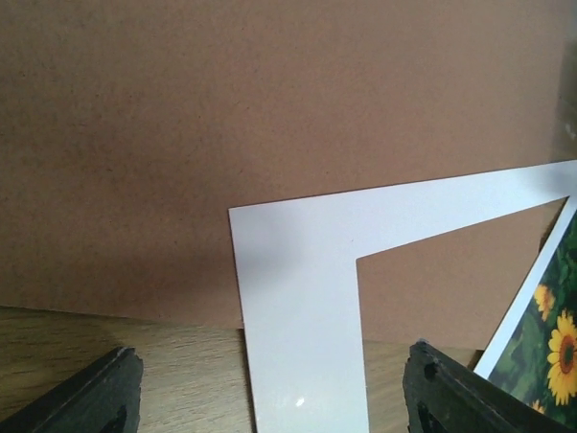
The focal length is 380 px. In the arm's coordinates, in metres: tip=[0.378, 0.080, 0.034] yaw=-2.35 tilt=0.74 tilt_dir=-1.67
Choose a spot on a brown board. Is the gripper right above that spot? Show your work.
Brown board: pixel (124, 120)
Spot straight below the gripper: (229, 347)
Error right in the image ~ -0.030 m
Error up in the image ~ 0.063 m
Image right, in the arm's axes = (cos(yaw), sin(yaw)) = (cos(-2.35), sin(-2.35)) = (-0.703, -0.711)
Image up, in the arm's axes = (-sin(yaw), cos(yaw)) = (0.711, -0.703)
Move = error right * image right + error up * image up = -0.030 * (-0.703, -0.711) + 0.063 * (0.711, -0.703) = (0.066, -0.023) m
Target = tip + move = (0.378, 0.080) + (0.066, -0.023) = (0.444, 0.057) m
Distance to move = sqrt(0.066**2 + (-0.023)**2) = 0.070 m
Lined up (within 0.02 m)? 0.070 >= 0.02, so no
